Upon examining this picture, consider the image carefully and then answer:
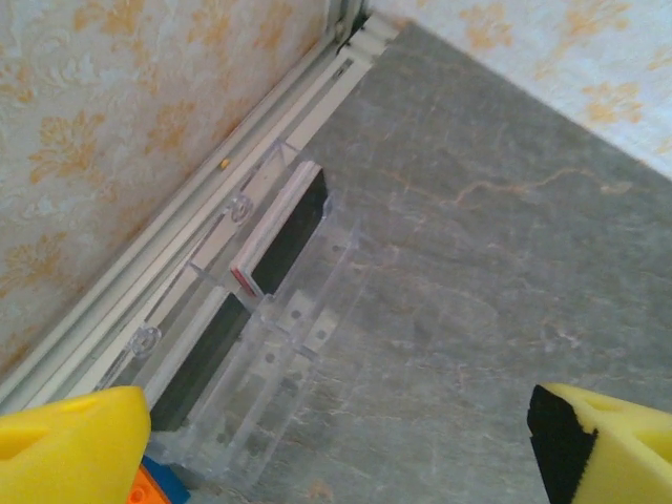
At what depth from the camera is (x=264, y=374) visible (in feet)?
1.04

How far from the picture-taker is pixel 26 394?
304 millimetres

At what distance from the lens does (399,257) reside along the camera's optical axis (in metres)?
0.36

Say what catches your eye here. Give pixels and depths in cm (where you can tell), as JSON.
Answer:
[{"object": "credit cards", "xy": [286, 223], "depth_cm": 25.0}, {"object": "clear rack", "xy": [305, 315]}]

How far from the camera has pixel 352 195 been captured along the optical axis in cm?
37.4

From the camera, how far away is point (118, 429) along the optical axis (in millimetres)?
83

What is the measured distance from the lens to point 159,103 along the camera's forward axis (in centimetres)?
30.6

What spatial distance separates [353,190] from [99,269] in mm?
237

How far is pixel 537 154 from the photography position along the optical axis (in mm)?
415

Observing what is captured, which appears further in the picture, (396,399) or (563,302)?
(563,302)

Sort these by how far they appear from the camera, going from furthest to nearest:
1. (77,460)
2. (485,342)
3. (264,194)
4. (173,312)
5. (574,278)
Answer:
(574,278)
(485,342)
(264,194)
(173,312)
(77,460)

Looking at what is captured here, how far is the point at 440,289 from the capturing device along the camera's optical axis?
35.7 centimetres

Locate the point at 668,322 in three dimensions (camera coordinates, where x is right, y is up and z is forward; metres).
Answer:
(0.308, -0.064, 0.374)

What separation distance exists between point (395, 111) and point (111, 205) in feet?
0.89

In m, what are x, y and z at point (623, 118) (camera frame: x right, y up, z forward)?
(0.290, 0.134, 0.405)

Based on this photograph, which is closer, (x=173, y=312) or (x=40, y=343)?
(x=173, y=312)

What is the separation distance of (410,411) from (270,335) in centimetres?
12.4

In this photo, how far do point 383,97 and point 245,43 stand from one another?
142 millimetres
